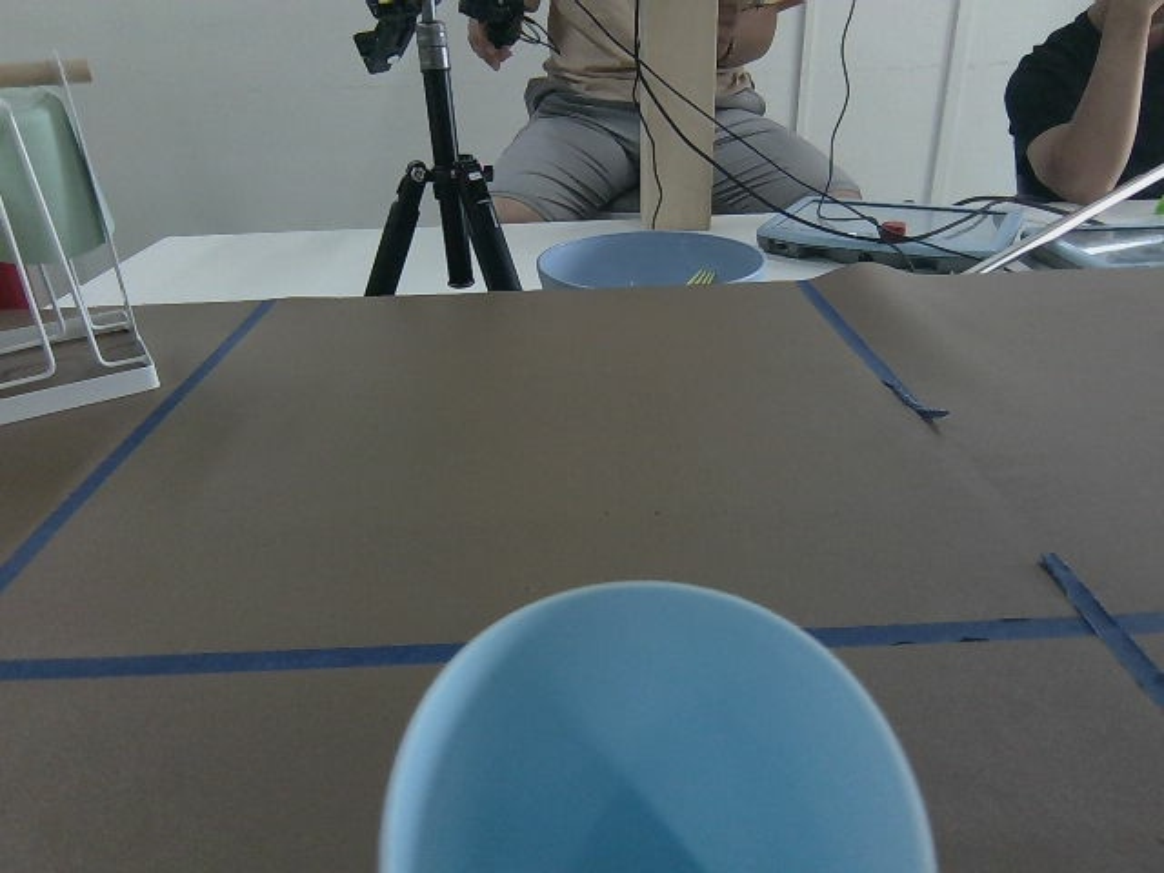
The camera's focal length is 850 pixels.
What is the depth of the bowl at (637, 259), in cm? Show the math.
True size ≈ 19.7 cm
Edge pixels: (537, 261), (762, 254)
Size in pixels = √((762 − 537)² + (261 − 254)²) = 225 px
Distance from the camera = focal length × true size ÷ size in pixels = 850 × 19.7 ÷ 225 = 74.4 cm
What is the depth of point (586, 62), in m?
1.508
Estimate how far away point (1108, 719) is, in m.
0.251
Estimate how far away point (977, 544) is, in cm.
33.3
